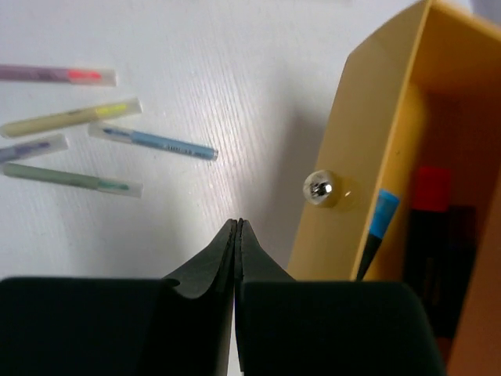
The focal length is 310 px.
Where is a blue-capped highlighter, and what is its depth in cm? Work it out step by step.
Position in the image: (99, 129)
Edge pixels: (89, 127), (217, 154)
Span in pixels = √((217 − 89)² + (154 − 127)²) = 131 px
True span ≈ 11.9 cm
Depth = focal length × true span / span in pixels = 310 × 11.9 / 131 = 28.2 cm
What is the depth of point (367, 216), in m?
0.149
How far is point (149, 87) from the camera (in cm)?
29.1
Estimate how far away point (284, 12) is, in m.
0.318
